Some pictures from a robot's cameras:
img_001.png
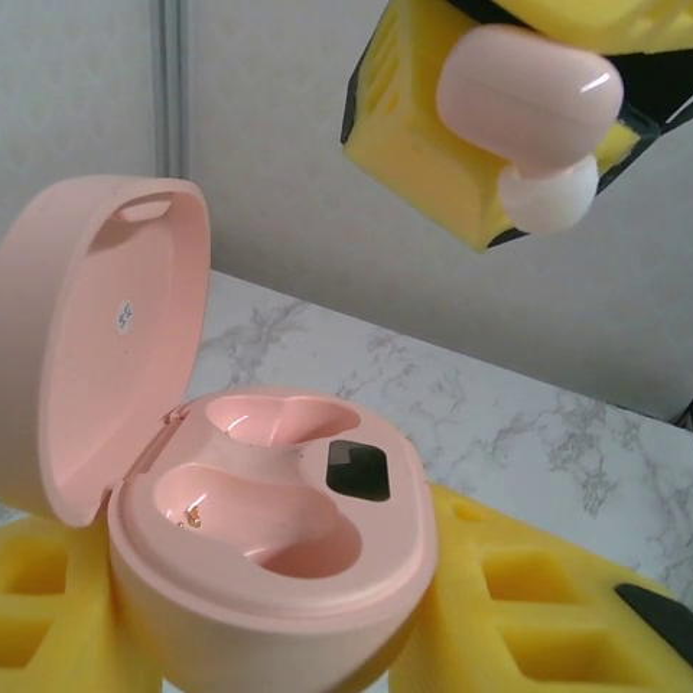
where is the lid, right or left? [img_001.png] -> left
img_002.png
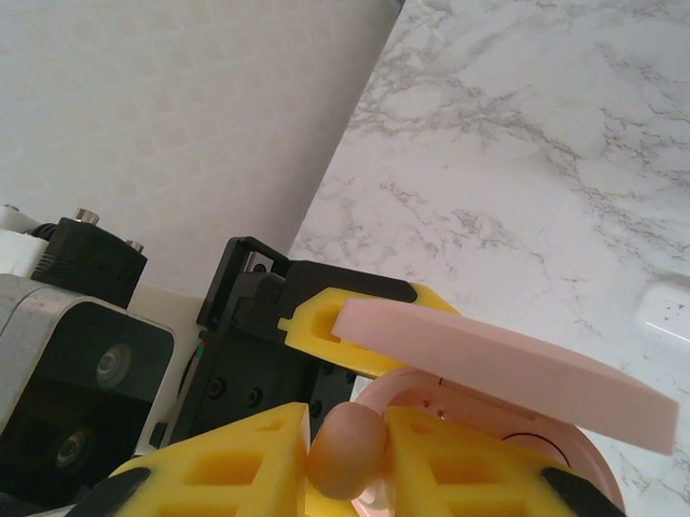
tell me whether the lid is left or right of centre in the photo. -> right
